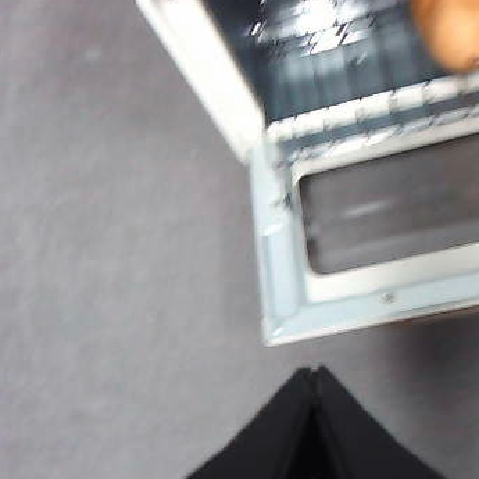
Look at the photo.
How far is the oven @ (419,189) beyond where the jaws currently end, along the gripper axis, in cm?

36.5 cm

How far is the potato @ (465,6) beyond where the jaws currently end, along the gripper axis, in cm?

30.4 cm

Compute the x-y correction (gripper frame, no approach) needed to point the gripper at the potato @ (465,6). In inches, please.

Right 3.6 in and up 3.2 in

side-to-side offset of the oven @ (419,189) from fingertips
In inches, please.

Right 3.2 in

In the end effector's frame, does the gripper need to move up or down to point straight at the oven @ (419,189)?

Down

